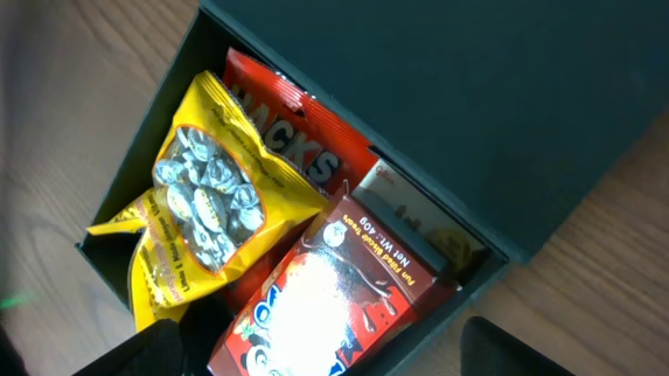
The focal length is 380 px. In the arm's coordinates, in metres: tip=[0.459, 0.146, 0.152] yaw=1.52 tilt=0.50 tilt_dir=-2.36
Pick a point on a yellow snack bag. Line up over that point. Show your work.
Yellow snack bag: at (229, 199)
Spot straight below the gripper: (387, 266)
Gap right in the picture ≈ -0.095 m
Gap up in the picture ≈ 0.027 m
Picture right, in the arm's axes = (cos(yaw), sin(yaw)) = (cos(1.52), sin(1.52)) = (0.051, 0.999)
Picture up, in the arm's axes = (-sin(yaw), cos(yaw)) = (-0.999, 0.051)
Move = gap right × picture right + gap up × picture up = -0.095 × (0.051, 0.999) + 0.027 × (-0.999, 0.051) = (-0.032, -0.094) m
New position = tip + move = (0.459, 0.146) + (-0.032, -0.094) = (0.427, 0.052) m
Length of the move = √((-0.032)² + (-0.094)²) = 0.099 m
Lined up before the move (within 0.02 m)? 0.099 ≥ 0.02, so no
